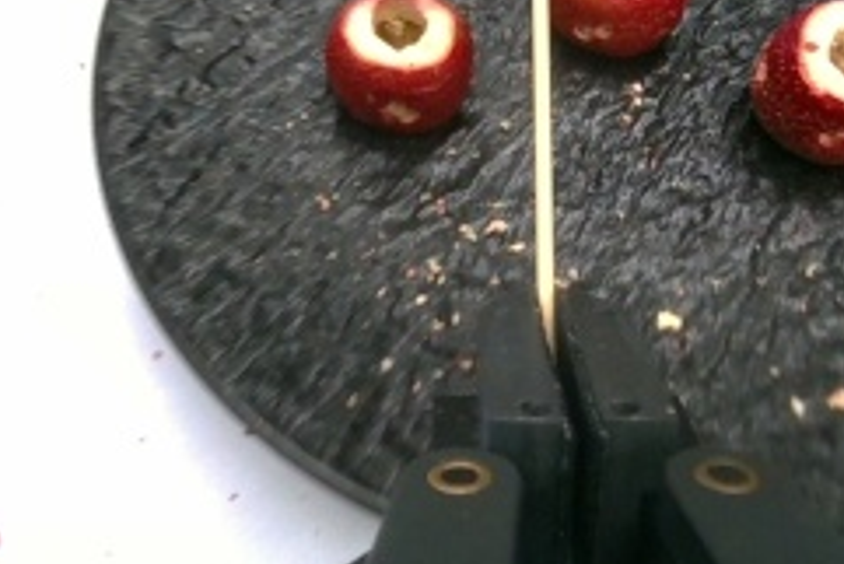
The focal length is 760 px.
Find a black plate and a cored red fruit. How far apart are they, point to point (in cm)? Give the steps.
Black plate: at (250, 296), depth ≈ 13.4 cm
Cored red fruit: at (397, 57), depth ≈ 14.3 cm
Offset in the image plane ≈ 5.2 cm
Depth offset = 14.3 - 13.4 = 0.9 cm
Total distance = √(offset in the image plane² + depth offset²) = √(5.2² + 0.9²) = 5.3 cm
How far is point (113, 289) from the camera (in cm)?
15.5
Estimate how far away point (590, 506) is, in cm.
7.9
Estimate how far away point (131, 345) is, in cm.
15.1
